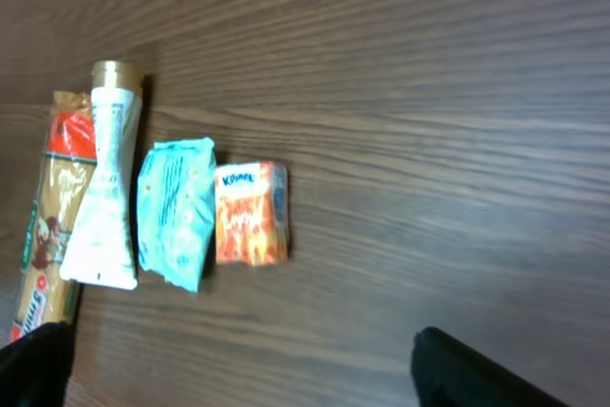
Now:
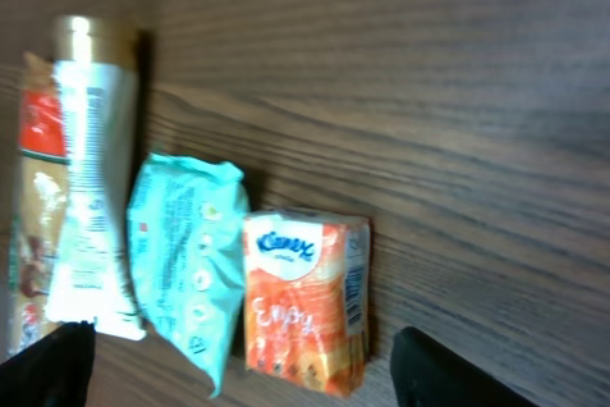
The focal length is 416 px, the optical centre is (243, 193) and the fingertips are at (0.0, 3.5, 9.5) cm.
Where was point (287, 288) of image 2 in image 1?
[241, 202]
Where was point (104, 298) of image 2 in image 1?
[110, 253]
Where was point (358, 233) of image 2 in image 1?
[280, 170]
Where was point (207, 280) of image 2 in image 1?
[190, 217]
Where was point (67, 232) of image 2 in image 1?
[88, 202]
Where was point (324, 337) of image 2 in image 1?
[263, 226]
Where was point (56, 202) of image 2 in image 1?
[74, 191]
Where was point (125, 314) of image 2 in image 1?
[125, 266]
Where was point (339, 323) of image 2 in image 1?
[271, 217]
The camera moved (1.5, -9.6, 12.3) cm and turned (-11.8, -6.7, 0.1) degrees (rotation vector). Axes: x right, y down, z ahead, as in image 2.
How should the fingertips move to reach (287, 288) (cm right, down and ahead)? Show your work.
Match in image 1: (241, 202)
Lens distortion: small
Corrected for the turn = (241, 202) rotated by (11.8, 6.7, -0.1) degrees = (290, 115)
Disparity in y = 115 - 288 = -173 px
Pixels from centre = 115 - 193 = -78 px
Depth = (focal length * move down - pixels from centre * move ahead) / disparity = (416 * (-9.6) - (-78) * 12.3) / (-173) = (-3993.6 - (-959.4)) / (-173) = -3034.2 / (-173) = 17.5 cm
Right of the camera = (x - centre x) * depth / focal length = (287 - 243) * 17.5 / 416 = 1.9 cm
Down from the camera = (y - centre y) * depth / focal length = (288 - 193) * 17.5 / 416 = 4.0 cm
Offset = (right, down, depth) - fingertips = (1.9, 4.0, 17.5) - (0.0, 3.5, 9.5) = (1.9, 0.5, 8.0) cm
Between the fingers? no
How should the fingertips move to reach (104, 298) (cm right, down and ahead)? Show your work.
Match in image 1: (110, 253)
Lens distortion: small
Corrected for the turn = (110, 253) rotated by (11.8, 6.7, -0.1) degrees = (163, 166)
Disparity in y = 166 - 298 = -132 px
Pixels from centre = 166 - 193 = -27 px
Depth = (focal length * move down - pixels from centre * move ahead) / disparity = (416 * (-9.6) - (-27) * 12.3) / (-132) = (-3993.6 - (-332.1)) / (-132) = -3661.5 / (-132) = 27.7 cm
Right of the camera = (x - centre x) * depth / focal length = (104 - 243) * 27.7 / 416 = -9.3 cm
Down from the camera = (y - centre y) * depth / focal length = (298 - 193) * 27.7 / 416 = 7.0 cm
Offset = (right, down, depth) - fingertips = (-9.3, 7.0, 27.7) - (0.0, 3.5, 9.5) = (-9.3, 3.5, 18.2) cm
Between the fingers? no
